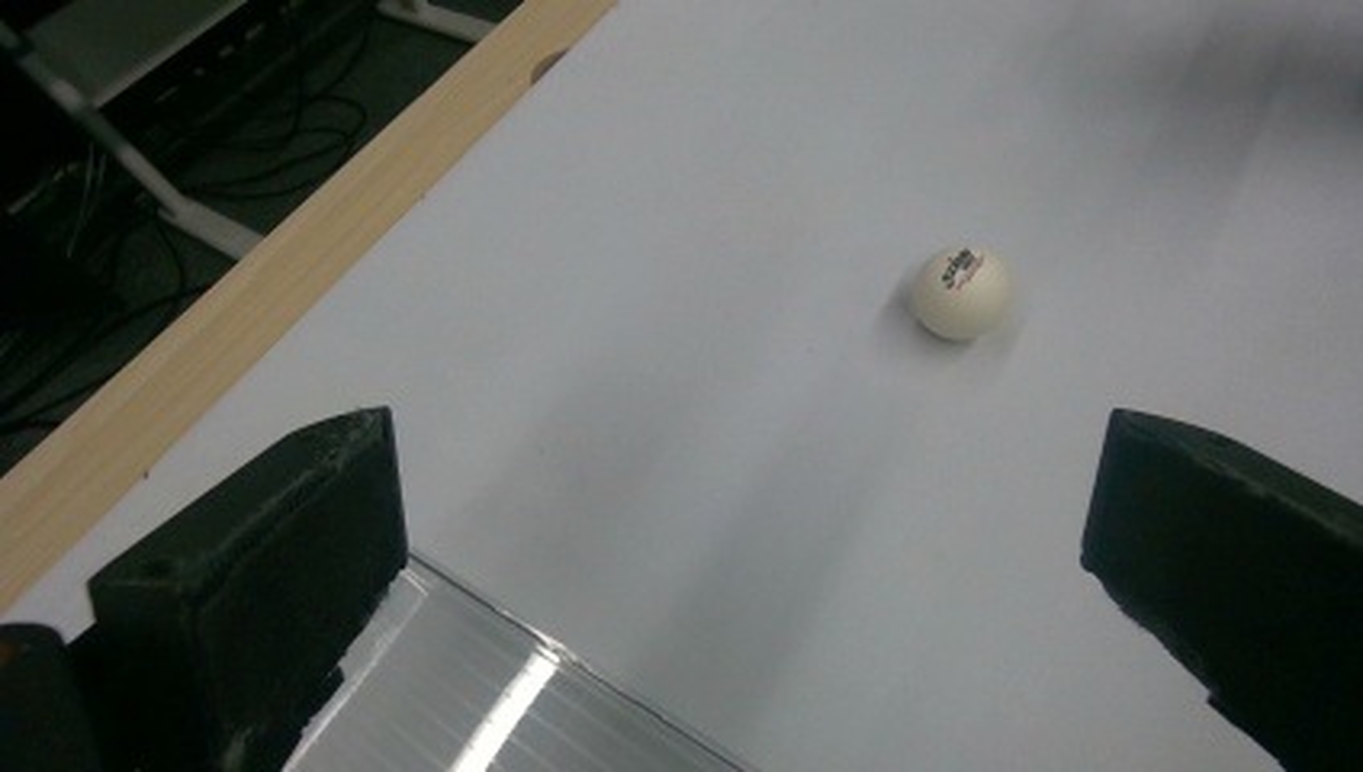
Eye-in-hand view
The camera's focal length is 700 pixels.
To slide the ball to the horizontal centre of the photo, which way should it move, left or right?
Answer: left
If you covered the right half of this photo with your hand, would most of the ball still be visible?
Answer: no
